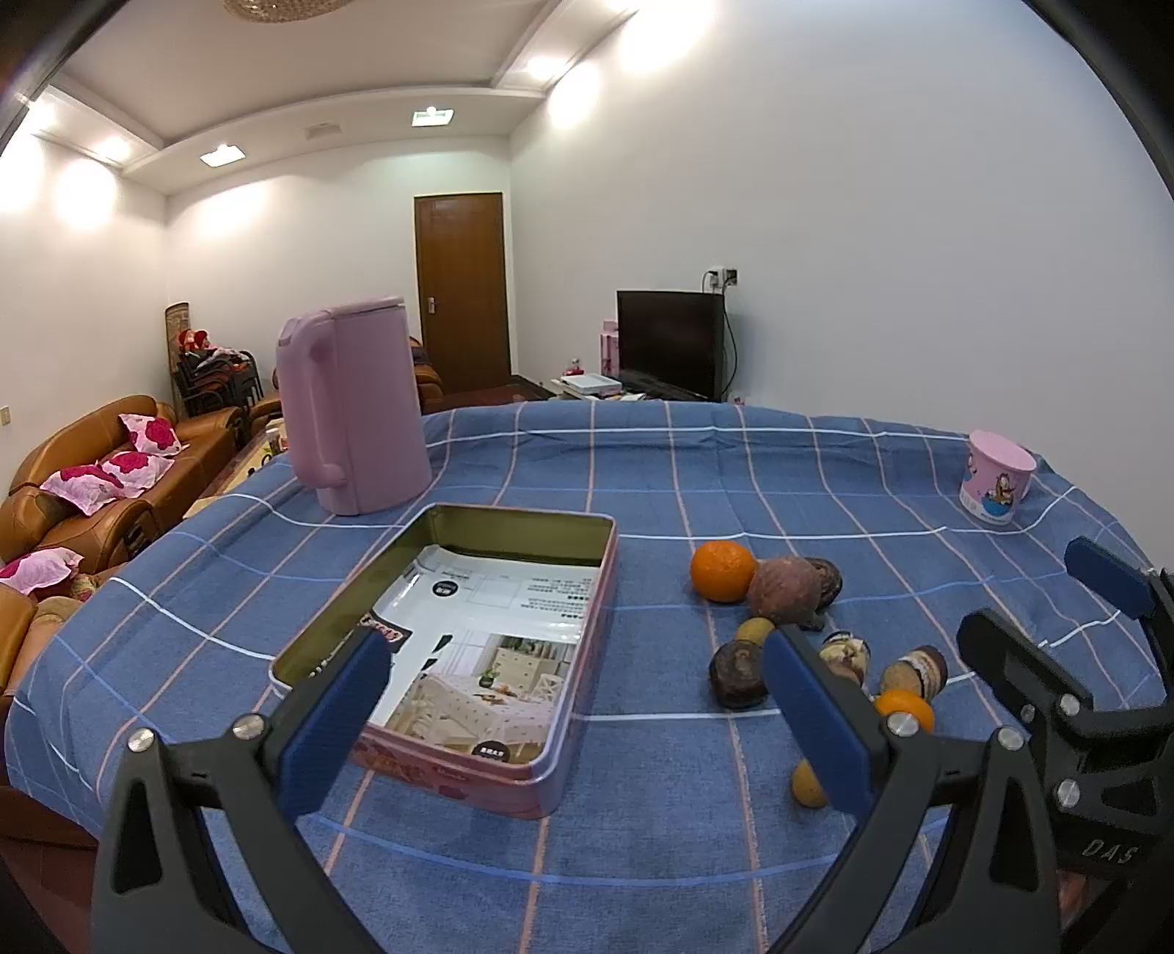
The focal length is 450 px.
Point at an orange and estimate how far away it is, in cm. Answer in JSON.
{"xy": [723, 568], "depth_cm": 28.4}
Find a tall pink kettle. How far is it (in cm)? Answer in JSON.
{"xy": [344, 362], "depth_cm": 37.0}
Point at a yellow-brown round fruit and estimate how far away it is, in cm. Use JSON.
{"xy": [805, 787], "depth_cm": 14.8}
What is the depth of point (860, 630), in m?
0.251
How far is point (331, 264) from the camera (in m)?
3.296
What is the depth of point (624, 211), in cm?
215.1
